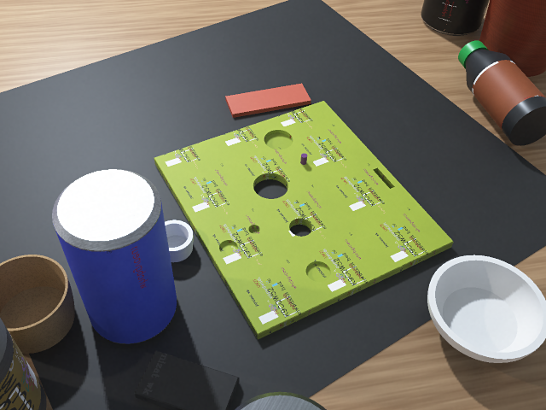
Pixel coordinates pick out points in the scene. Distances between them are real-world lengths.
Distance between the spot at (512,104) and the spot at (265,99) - 242 millimeters
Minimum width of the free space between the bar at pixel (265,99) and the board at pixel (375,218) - 10 millimeters
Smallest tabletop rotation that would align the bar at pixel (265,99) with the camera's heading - 70°
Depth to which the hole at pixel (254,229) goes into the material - 4 millimeters
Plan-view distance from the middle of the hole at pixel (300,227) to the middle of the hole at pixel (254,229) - 40 millimeters
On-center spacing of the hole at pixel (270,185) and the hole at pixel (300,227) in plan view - 53 millimeters
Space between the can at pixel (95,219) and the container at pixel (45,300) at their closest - 8 millimeters
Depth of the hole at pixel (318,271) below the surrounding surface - 3 millimeters
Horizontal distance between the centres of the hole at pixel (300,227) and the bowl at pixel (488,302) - 159 millimeters
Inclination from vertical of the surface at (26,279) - 7°
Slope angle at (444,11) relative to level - 90°
